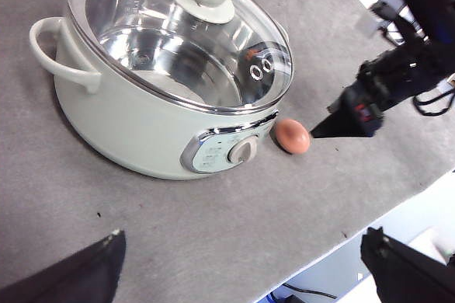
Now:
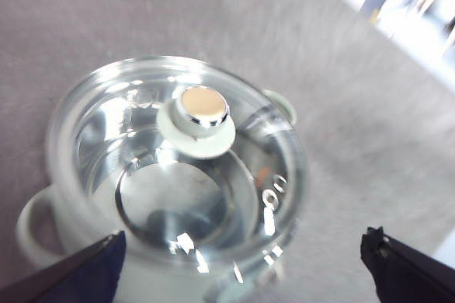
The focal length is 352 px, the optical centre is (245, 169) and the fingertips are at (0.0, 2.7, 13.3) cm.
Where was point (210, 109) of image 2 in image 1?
out of view
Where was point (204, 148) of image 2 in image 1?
[205, 12]
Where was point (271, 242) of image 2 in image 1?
[252, 112]
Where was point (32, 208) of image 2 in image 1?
[43, 27]
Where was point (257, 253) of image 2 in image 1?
[237, 117]
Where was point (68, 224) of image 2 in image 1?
[76, 49]
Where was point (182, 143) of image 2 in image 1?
[187, 4]
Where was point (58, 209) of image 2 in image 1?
[67, 37]
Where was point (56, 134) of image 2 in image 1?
out of view
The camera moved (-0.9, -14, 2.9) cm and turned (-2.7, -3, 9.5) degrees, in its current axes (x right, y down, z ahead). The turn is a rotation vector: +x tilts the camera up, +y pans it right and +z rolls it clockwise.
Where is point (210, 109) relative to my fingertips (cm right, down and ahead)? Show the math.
Match in image 1: out of view, so can't triangulate
Estimated depth ≈ 29.9 cm
Right of the camera = (x - centre x) * depth / focal length = (210 - 245) * 29.9 / 352 = -3.0 cm
Down from the camera = (y - centre y) * depth / focal length = (109 - 169) * 29.9 / 352 = -5.1 cm
From the fingertips = (right, down, depth) - fingertips = (-3.0, -5.1, 29.9) - (0.0, 2.7, 13.3) = (-3.0, -7.8, 16.6) cm
Is that point where the fingertips would close? no
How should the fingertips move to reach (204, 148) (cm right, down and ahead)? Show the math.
Match in image 1: (205, 12)
Lens distortion: small
Without the rotation = (205, 12) rotated by (2.7, 3, -9.5) degrees = (196, 0)
Disparity in y = 0 - 148 = -148 px
Pixels from centre = 0 - 169 = -169 px
Depth = (focal length * move down - pixels from centre * move ahead) / disparity = (352 * (-14) - (-169) * 2.9) / (-148) = (-4928 - (-490.1)) / (-148) = -4437.9 / (-148) = 30.0 cm
Right of the camera = (x - centre x) * depth / focal length = (204 - 245) * 30.0 / 352 = -3.5 cm
Down from the camera = (y - centre y) * depth / focal length = (148 - 169) * 30.0 / 352 = -1.8 cm
From the fingertips = (right, down, depth) - fingertips = (-3.5, -1.8, 30.0) - (0.0, 2.7, 13.3) = (-3.5, -4.5, 16.7) cm
Is that point where the fingertips would close? no
